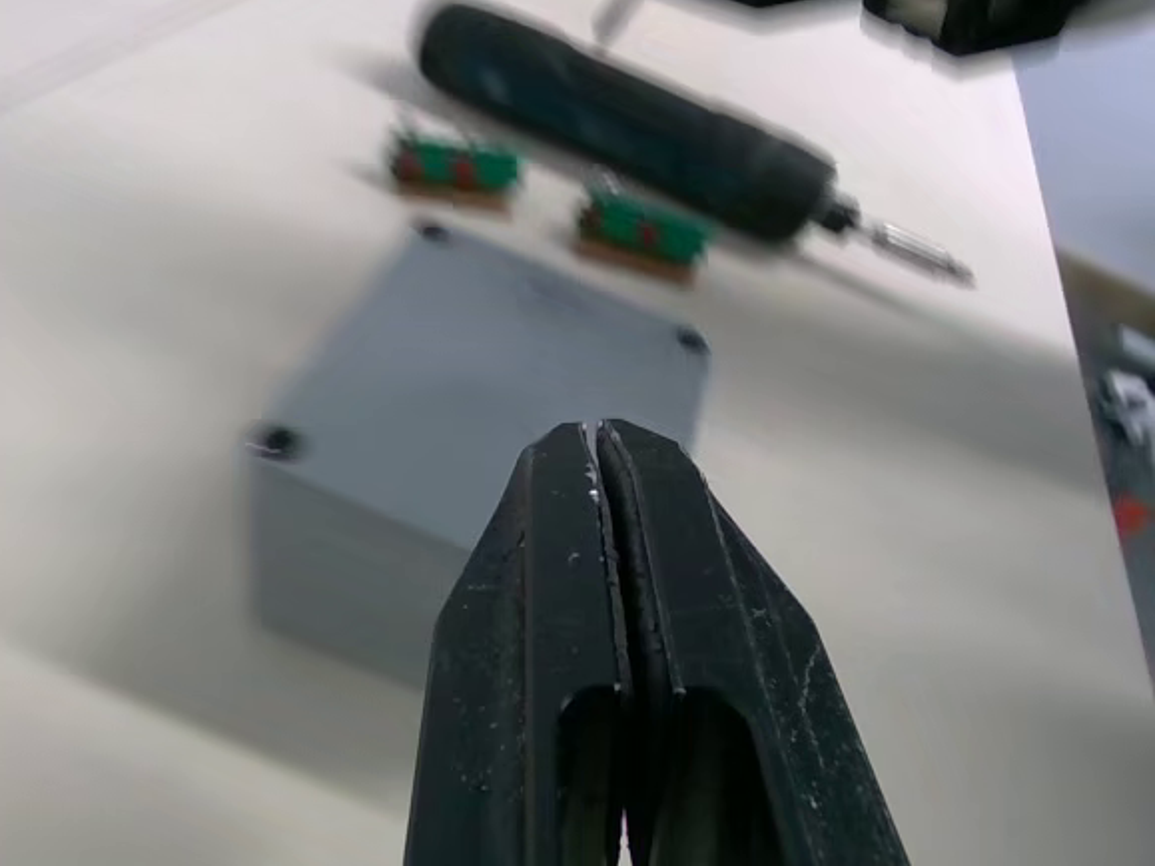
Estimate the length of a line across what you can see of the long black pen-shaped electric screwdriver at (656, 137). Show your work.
True size ≈ 25.6 cm
Edge pixels: (422, 35), (971, 274)
Size in pixels = √((971 − 422)² + (274 − 35)²) = 599 px
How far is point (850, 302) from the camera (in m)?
0.308
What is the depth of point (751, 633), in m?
0.061
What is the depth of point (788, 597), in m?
0.066
